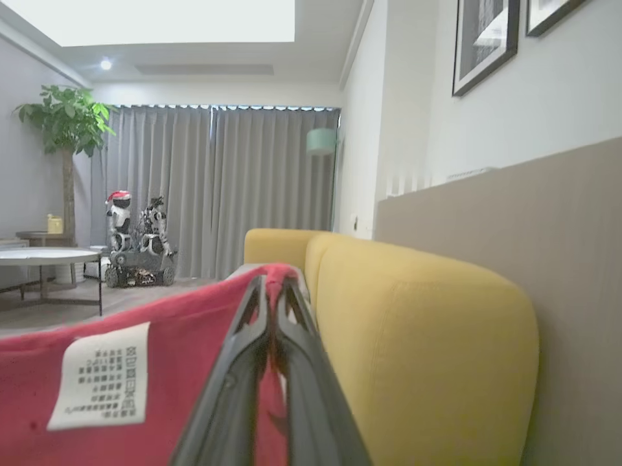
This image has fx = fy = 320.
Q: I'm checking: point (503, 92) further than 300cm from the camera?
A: No
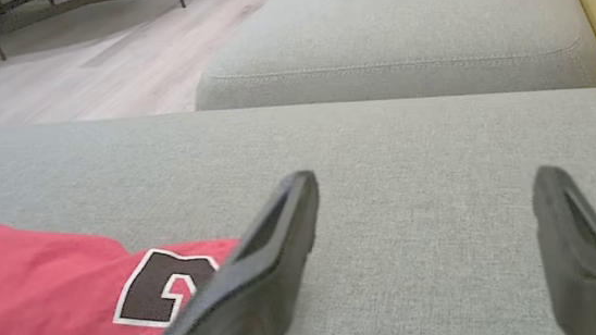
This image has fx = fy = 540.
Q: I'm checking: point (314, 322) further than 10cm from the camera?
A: Yes
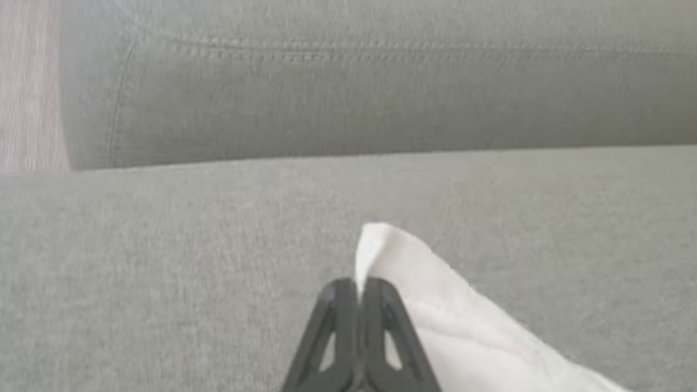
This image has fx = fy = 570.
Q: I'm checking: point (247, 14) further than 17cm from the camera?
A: Yes
